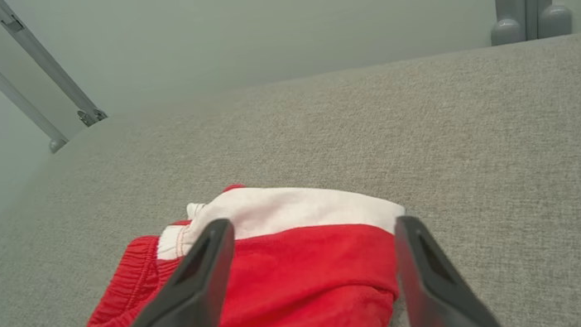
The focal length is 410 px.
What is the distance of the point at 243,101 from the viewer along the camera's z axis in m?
0.43

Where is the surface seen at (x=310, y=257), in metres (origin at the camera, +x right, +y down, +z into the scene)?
(0.010, 0.043, 0.185)

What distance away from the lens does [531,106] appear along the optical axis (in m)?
0.25

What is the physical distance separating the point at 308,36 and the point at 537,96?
18.69 inches

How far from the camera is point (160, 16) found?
749 mm

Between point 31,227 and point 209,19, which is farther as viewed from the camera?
point 209,19

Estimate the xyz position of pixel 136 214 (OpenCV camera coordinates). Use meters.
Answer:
(-0.126, 0.042, 0.336)

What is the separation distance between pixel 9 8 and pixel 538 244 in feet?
3.38

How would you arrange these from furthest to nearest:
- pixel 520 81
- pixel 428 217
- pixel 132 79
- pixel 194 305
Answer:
pixel 132 79, pixel 520 81, pixel 428 217, pixel 194 305

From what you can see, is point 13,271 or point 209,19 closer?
point 13,271

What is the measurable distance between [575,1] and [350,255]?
0.54m

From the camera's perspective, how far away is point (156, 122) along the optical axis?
46.8 cm

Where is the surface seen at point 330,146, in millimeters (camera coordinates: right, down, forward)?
(29, -12, 294)

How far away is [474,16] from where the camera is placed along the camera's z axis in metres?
0.57

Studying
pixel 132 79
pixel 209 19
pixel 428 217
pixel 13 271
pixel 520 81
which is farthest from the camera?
pixel 132 79

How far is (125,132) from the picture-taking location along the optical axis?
0.48 metres

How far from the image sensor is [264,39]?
2.329 feet

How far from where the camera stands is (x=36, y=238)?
0.39 m

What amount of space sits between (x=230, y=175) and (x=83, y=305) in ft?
0.46

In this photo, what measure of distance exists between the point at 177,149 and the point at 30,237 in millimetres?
169

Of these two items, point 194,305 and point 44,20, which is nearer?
point 194,305

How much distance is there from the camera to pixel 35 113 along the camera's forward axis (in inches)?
35.19

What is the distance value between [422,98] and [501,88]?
5.2cm
